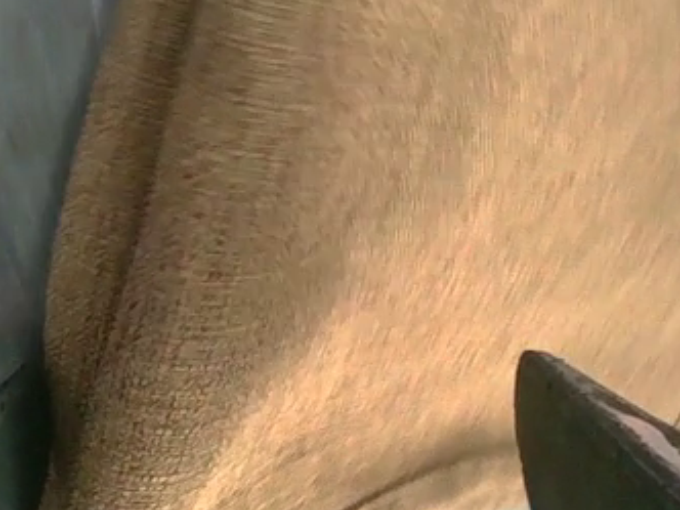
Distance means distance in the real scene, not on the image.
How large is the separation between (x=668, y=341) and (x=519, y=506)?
2.74 inches

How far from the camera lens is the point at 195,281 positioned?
13.6cm

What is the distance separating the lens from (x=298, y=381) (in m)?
0.168

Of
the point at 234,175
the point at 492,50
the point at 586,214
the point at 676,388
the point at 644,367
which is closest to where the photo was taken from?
the point at 234,175

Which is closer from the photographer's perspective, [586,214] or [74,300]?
[74,300]

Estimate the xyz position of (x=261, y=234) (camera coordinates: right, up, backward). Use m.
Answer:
(-0.013, 0.003, -0.142)

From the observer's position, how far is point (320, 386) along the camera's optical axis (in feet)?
0.582

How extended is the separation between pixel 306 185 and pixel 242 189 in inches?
0.52

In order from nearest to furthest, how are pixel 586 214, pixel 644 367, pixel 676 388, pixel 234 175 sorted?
pixel 234 175, pixel 586 214, pixel 644 367, pixel 676 388

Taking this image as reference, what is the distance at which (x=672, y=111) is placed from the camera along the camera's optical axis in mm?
205

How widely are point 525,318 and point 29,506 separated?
127mm

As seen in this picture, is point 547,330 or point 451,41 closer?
point 451,41

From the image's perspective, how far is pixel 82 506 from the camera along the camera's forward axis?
148 mm

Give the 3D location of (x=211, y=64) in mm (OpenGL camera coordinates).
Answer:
(-18, 27, -123)

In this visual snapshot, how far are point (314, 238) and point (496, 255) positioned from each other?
0.186ft

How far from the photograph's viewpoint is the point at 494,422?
9.34 inches

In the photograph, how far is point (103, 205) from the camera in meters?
0.130

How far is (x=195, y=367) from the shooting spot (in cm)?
14.4

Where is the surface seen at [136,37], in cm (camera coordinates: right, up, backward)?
(-2.8, 3.0, -12.0)

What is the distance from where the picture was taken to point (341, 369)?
0.588ft

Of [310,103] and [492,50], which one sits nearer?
[310,103]

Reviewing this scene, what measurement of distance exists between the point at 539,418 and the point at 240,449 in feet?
0.193

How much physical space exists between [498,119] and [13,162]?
0.090 meters
